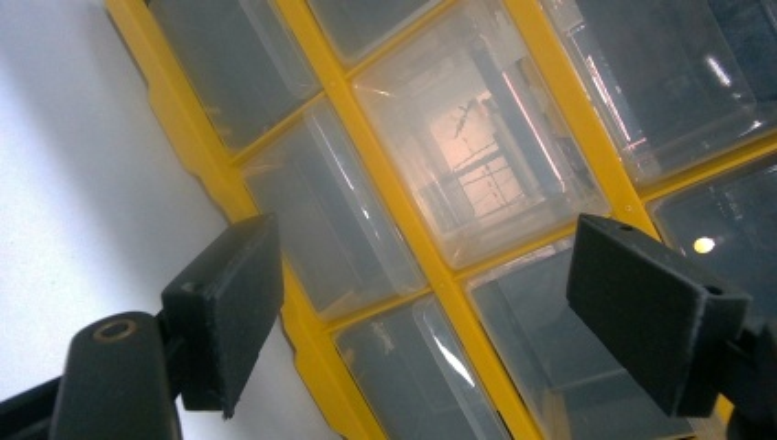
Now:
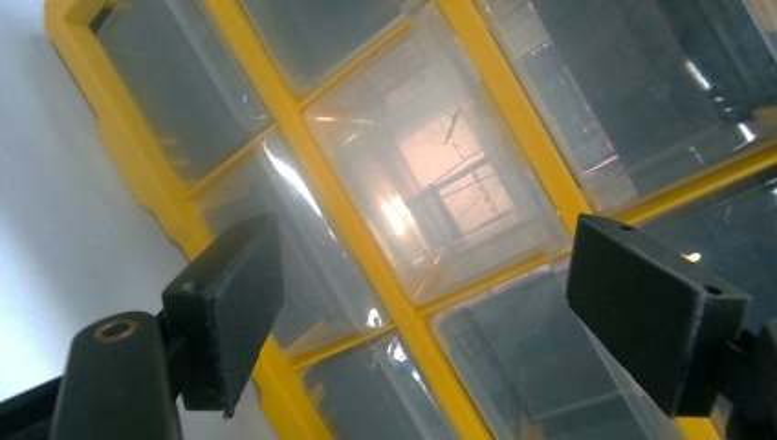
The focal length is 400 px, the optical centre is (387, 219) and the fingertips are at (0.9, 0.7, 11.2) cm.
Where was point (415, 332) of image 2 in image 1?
[450, 296]
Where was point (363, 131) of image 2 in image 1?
[402, 105]
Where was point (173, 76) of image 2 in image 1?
[222, 45]
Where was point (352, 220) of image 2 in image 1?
[396, 189]
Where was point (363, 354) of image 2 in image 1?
[399, 317]
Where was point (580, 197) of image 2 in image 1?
[622, 169]
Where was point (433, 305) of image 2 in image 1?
[468, 270]
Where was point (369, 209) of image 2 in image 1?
[410, 180]
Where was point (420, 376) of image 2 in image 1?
[455, 341]
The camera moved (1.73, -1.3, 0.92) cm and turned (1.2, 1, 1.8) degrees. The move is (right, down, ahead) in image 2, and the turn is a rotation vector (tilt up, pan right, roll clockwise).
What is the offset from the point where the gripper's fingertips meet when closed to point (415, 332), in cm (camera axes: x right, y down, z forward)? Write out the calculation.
In image 1: (450, 296)
Lens distortion: small
Without the rotation = (450, 296) rotated by (-1.2, -1, -1.8) degrees = (446, 303)
Shift in x = 446 - 415 = 31 px
Pixels from centre = 446 - 387 = 59 px
Depth = (focal length * move right - pixels from centre * move ahead) / shift = (400 * 1.73 - 59 * 0.92) / 31 = (692 - 54.28) / 31 = 637.72 / 31 = 20.6 cm
Right of the camera = (x - centre x) * depth / focal length = (415 - 387) * 20.6 / 400 = 1.4 cm
Down from the camera = (y - centre y) * depth / focal length = (332 - 219) * 20.6 / 400 = 5.8 cm
Offset = (right, down, depth) - fingertips = (1.4, 5.8, 20.6) - (0.9, 0.7, 11.2) = (0.5, 5.1, 9.4) cm
Between the fingers? no
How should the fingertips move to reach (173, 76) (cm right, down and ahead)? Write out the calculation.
In image 1: (222, 45)
Lens distortion: small
Without the rotation = (222, 45) rotated by (-1.2, -1, -1.8) degrees = (210, 59)
Shift in x = 210 - 173 = 37 px
Pixels from centre = 210 - 387 = -177 px
Depth = (focal length * move right - pixels from centre * move ahead) / shift = (400 * 1.73 - (-177) * 0.92) / 37 = (692 - (-162.84)) / 37 = 854.84 / 37 = 23.1 cm
Right of the camera ≈ -12.5 cm
Down from the camera ≈ -8.4 cm
Offset = (right, down, depth) - fingertips = (-12.5, -8.4, 23.1) - (0.9, 0.7, 11.2) = (-13.4, -9.1, 11.9) cm
Between the fingers? no
